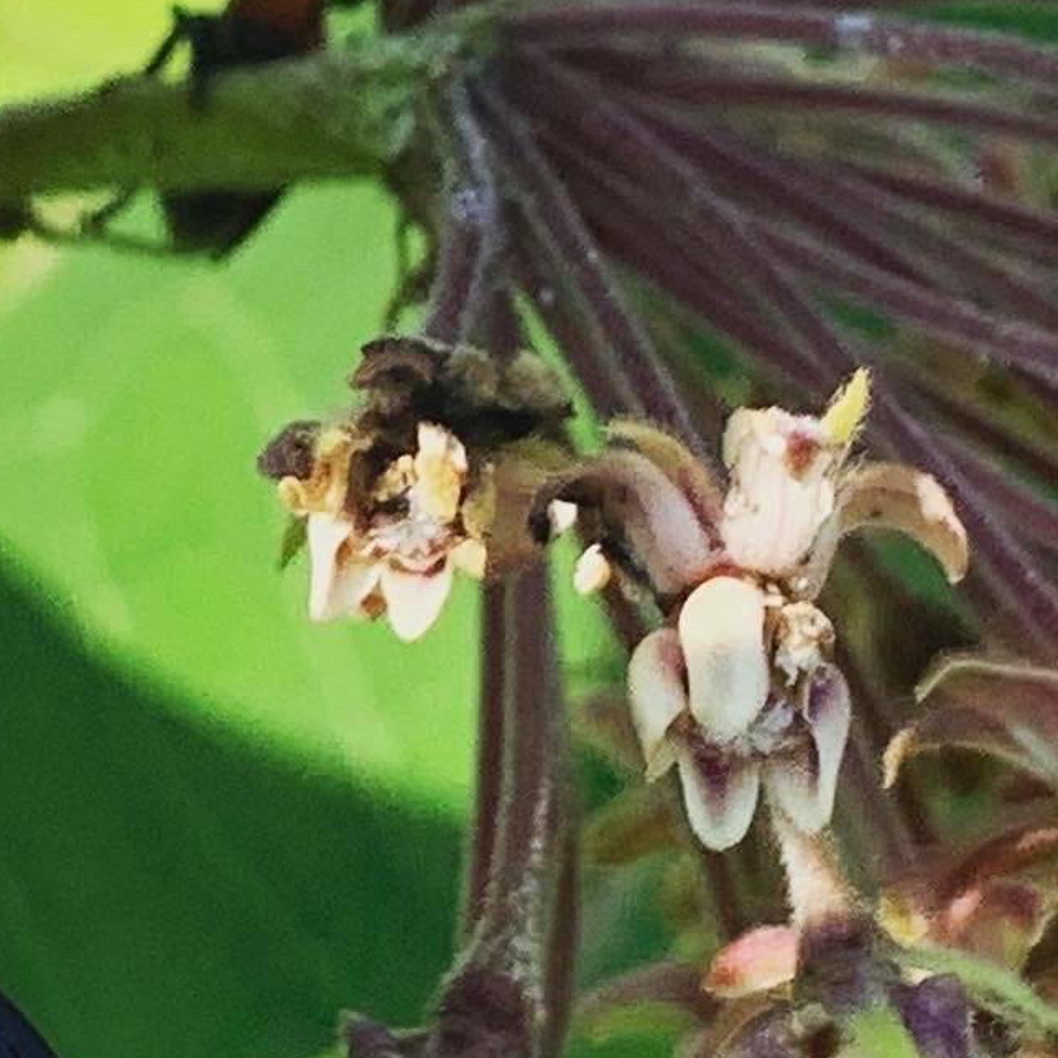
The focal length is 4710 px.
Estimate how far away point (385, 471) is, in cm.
14.1
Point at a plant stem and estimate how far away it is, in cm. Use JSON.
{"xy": [163, 137], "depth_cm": 16.7}
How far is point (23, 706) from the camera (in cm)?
21.2
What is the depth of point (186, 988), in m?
0.206
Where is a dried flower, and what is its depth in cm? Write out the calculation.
Pixel: (749, 601)
Opposite edges: (724, 848), (767, 412)
Apparent size = sqrt((767 - 724)**2 + (848 - 412)**2) = 438 px
Physical size ~ 1.3 cm
Distance from the camera = focal length * physical size / apparent size = 4710 * 1.3 / 438 = 14.0 cm
